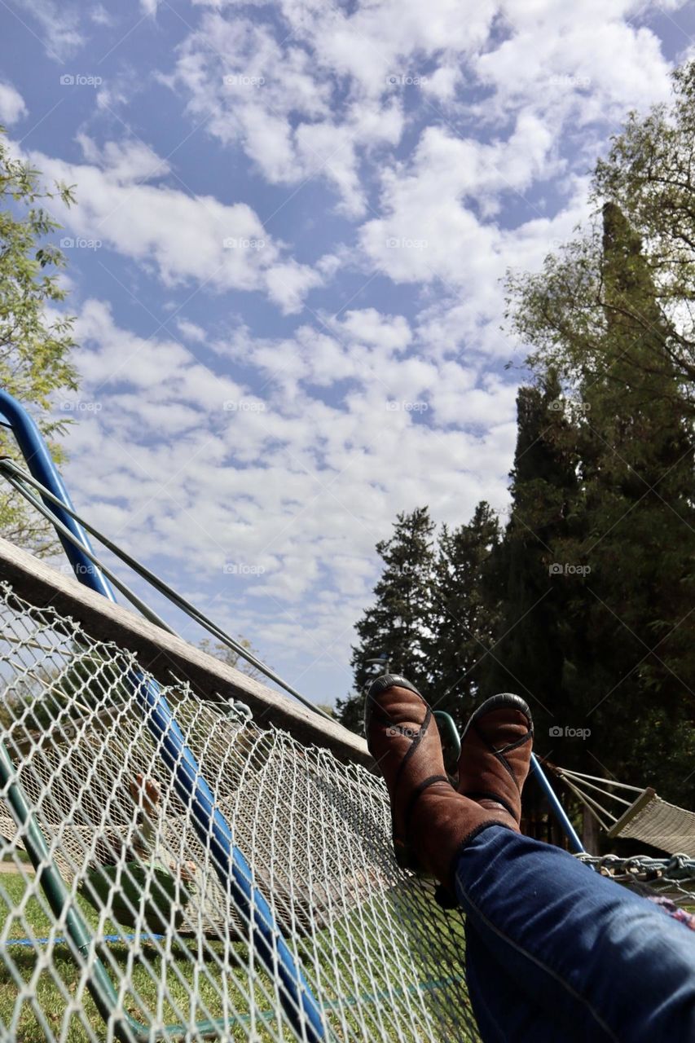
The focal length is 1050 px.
will need to grip the shoe strap at pixel [417, 796], how wide is it
(Unit: cm) Round it.
1
Give an estimate of the overall length of the brown leather shoe at pixel [419, 781]. (Unit: cm) Round it.
25
What is the depth value of the brown leather shoe at pixel [419, 781] in cm? Round it.
118
